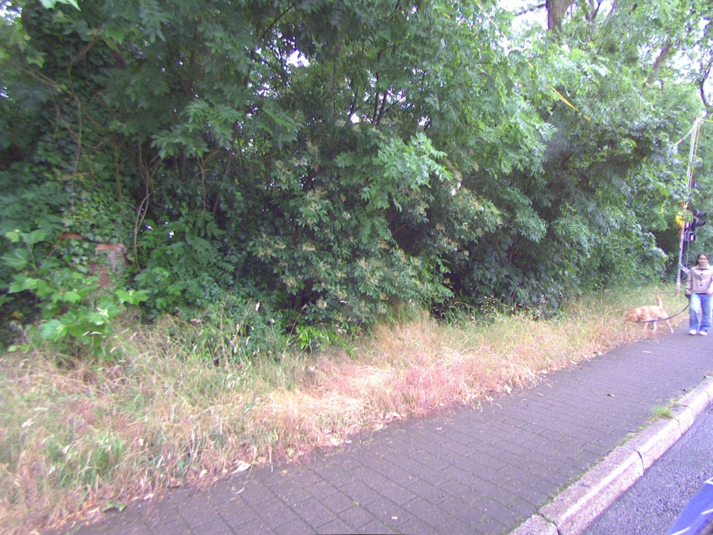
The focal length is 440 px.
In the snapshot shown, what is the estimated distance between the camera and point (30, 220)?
11.7ft

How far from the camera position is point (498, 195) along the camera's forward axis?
7.19 meters

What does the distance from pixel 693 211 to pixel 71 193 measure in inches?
672

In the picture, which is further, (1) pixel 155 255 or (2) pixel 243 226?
(2) pixel 243 226

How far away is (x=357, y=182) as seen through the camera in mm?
4557

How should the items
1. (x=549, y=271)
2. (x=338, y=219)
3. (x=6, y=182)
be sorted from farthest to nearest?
(x=549, y=271)
(x=338, y=219)
(x=6, y=182)

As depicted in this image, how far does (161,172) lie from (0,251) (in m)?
1.67

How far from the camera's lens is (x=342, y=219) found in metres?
4.94

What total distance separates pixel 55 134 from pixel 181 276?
5.15 feet

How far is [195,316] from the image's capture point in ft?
13.9

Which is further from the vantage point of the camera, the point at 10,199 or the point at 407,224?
the point at 407,224

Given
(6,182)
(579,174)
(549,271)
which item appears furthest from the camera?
(549,271)

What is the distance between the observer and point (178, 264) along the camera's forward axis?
435 centimetres

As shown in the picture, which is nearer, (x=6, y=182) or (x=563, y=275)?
(x=6, y=182)

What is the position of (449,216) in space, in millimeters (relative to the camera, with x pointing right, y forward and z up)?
(1341, 6299, 711)

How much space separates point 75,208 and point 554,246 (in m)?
9.14

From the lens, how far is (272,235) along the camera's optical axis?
4.90 metres

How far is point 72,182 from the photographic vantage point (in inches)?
153

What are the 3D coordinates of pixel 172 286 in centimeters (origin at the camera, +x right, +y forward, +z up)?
(-174, 422, -17)

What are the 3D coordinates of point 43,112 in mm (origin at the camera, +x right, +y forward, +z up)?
(-2621, 3753, 1251)

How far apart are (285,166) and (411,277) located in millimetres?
2234

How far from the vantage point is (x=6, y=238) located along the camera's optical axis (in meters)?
3.35

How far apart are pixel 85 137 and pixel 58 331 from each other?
180cm
